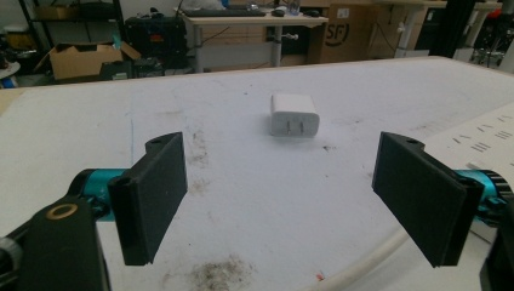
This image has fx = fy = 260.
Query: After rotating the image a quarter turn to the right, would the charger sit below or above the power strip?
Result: above
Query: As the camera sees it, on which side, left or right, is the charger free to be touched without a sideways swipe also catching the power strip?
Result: left
